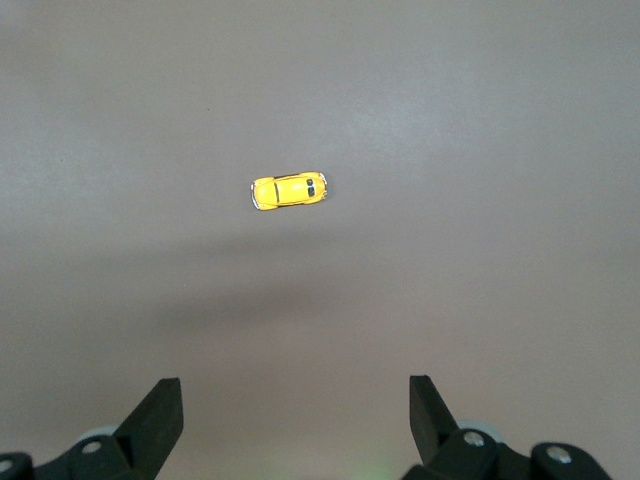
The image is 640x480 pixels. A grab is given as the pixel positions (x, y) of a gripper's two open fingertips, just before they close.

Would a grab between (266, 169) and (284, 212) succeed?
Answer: Yes

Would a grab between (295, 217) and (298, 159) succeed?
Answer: Yes

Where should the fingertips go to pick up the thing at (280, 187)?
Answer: [[287, 169], [293, 210]]

